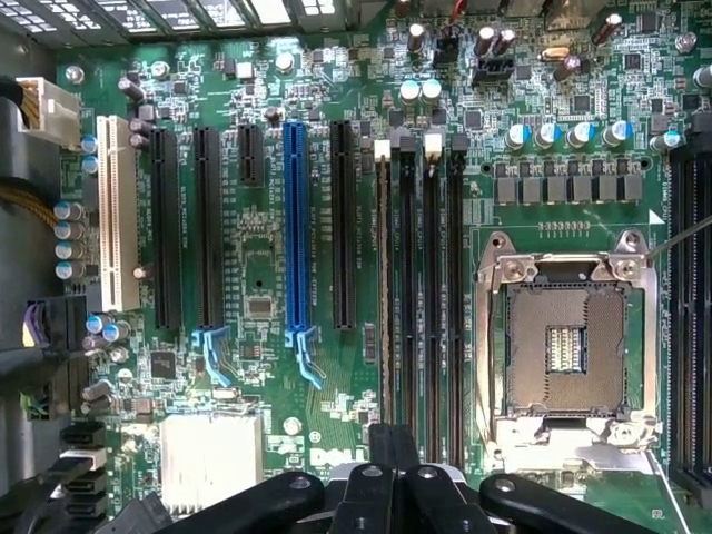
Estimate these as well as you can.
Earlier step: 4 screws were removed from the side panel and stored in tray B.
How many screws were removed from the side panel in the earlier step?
4 screws

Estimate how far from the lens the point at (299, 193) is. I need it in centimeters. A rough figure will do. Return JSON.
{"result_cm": 19}

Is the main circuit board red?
No

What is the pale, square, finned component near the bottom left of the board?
A heat sink

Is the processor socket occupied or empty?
Empty

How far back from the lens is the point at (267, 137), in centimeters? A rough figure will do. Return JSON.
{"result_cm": 20}

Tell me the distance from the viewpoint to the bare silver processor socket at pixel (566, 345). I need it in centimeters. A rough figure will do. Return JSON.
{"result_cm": 19}

